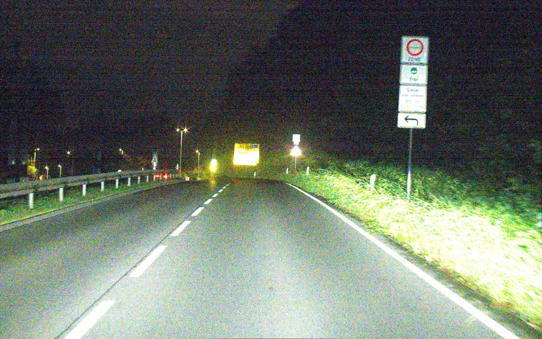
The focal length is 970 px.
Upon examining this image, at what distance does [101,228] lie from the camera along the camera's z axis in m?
20.0

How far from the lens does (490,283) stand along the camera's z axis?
10.8 meters

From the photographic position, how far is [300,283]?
11.4 metres

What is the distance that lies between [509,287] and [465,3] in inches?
733

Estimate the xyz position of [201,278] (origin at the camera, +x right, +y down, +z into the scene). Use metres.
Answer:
(-0.83, 1.36, 11.79)

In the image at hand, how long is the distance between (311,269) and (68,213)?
44.6ft

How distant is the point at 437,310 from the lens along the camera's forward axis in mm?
9509

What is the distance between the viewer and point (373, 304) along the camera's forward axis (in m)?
9.88

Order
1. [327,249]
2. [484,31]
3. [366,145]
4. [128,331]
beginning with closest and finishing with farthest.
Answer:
[128,331], [327,249], [484,31], [366,145]

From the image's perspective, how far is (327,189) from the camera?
3750cm

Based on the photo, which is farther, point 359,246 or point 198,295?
point 359,246

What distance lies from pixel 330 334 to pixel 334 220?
13872 mm

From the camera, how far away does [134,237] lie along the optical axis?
58.1 ft

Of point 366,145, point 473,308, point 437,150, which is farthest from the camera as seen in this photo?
point 366,145

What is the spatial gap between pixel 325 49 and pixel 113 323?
192 ft

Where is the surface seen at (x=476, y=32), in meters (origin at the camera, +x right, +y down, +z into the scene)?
(6.41, -4.10, 29.96)

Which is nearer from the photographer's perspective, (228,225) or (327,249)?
(327,249)

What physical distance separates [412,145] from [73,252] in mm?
16897

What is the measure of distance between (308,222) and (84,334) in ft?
43.6

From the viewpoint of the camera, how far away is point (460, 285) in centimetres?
1138

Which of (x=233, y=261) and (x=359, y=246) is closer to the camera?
(x=233, y=261)

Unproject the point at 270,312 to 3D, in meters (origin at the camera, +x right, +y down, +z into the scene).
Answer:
(0.01, 1.41, 9.40)

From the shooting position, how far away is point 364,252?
1514cm
